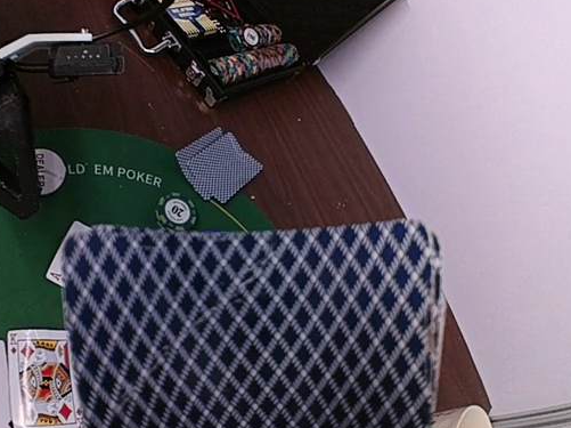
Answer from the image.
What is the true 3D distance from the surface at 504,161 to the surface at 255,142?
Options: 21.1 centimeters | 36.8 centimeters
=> 36.8 centimeters
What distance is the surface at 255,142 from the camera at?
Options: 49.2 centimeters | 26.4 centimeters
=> 49.2 centimeters
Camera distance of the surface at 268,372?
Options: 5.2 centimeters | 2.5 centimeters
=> 5.2 centimeters
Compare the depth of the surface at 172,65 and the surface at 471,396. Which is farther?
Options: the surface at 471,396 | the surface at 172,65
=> the surface at 471,396
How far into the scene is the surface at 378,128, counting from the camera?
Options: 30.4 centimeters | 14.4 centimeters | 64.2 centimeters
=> 64.2 centimeters
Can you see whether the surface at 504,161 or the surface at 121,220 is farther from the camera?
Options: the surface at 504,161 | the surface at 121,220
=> the surface at 504,161
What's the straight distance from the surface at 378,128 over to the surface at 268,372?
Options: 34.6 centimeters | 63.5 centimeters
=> 63.5 centimeters
